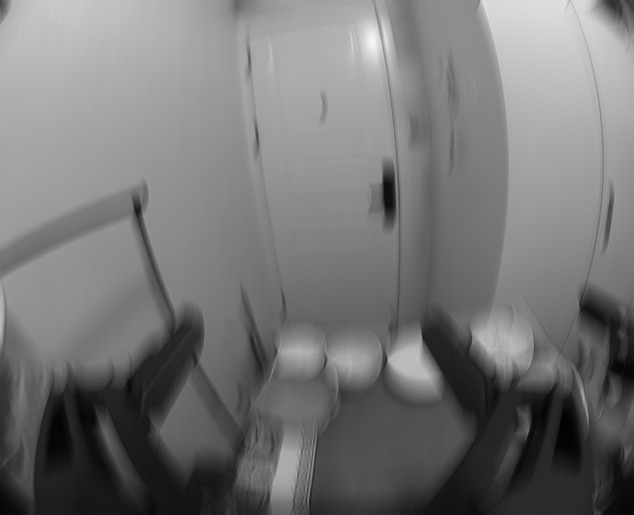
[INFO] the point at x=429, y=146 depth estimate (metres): 1.103
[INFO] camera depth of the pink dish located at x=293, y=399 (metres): 0.469
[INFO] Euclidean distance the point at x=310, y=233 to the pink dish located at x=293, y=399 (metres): 1.045
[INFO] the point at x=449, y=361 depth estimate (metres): 0.080
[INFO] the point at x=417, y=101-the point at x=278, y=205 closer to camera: point at x=417, y=101
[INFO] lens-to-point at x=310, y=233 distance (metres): 1.424
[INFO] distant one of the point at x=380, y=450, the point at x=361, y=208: point at x=361, y=208
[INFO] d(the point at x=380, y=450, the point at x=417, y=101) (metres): 1.354
